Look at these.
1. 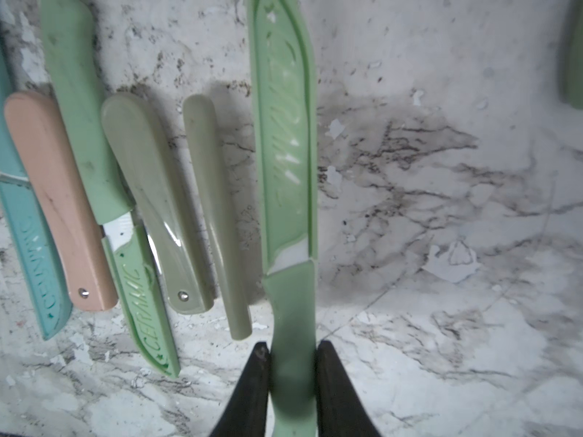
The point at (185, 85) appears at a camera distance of 10.4 cm.
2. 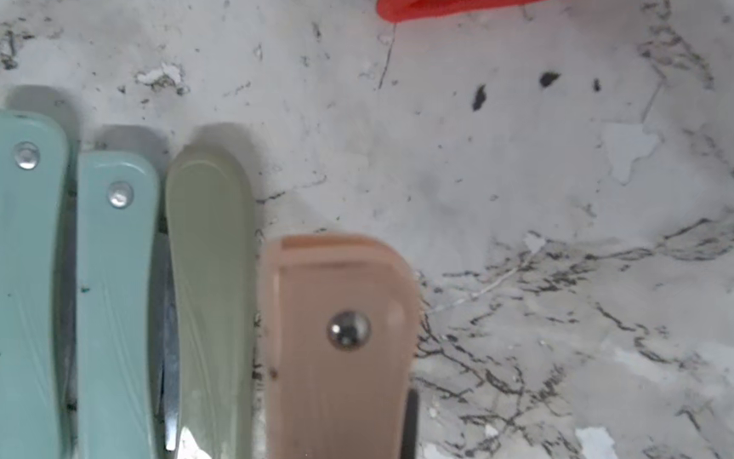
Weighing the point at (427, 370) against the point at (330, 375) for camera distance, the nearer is the point at (330, 375).
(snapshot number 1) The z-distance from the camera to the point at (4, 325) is 14.2 cm.
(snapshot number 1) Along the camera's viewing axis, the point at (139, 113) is 9.8 cm out.
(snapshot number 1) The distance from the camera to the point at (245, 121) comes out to 10.7 cm.
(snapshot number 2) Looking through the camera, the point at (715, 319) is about 16.8 cm away.
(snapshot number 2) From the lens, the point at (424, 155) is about 15.7 cm away.
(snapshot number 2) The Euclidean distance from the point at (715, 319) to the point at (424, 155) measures 9.2 cm.
